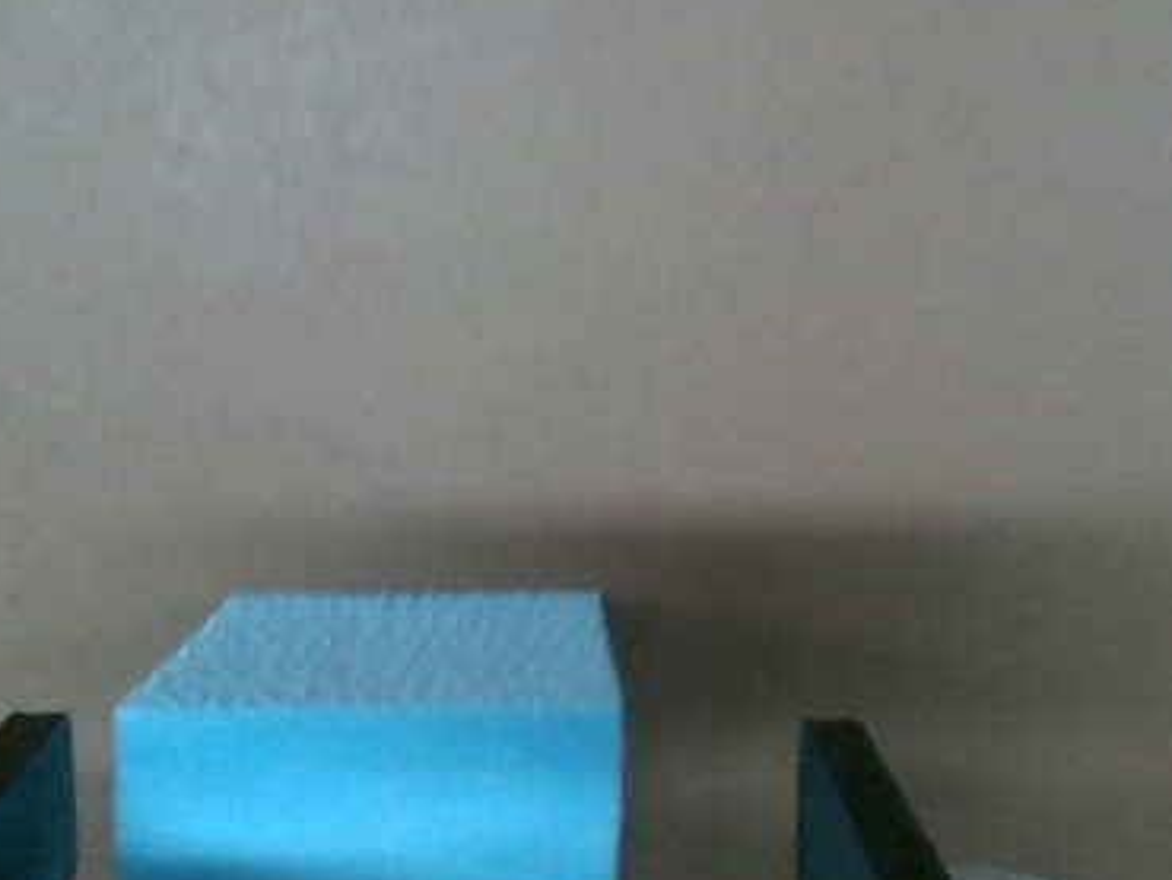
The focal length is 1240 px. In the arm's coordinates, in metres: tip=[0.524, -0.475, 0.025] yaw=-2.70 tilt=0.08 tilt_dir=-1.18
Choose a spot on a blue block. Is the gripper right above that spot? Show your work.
Blue block: pixel (373, 802)
Spot straight below the gripper: (440, 742)
Error right in the picture ≈ -0.006 m
Error up in the picture ≈ 0.007 m, after correcting for the viewing angle (in raw pixels, the point is below the landing spot)
Picture right, in the arm's axes = (cos(yaw), sin(yaw)) = (cos(-2.70), sin(-2.70)) = (-0.904, -0.427)
Picture up, in the arm's axes = (-sin(yaw), cos(yaw)) = (0.427, -0.904)
Move = error right × picture right + error up × picture up = -0.006 × (-0.904, -0.427) + 0.007 × (0.427, -0.904) = (0.008, -0.004) m
Goal = tip + move = (0.524, -0.475) + (0.008, -0.004) = (0.532, -0.479) m
Length of the move = √(0.008² + (-0.004)²) = 0.009 m
Lined up (within 0.02 m)? 0.009 < 0.02, so yes
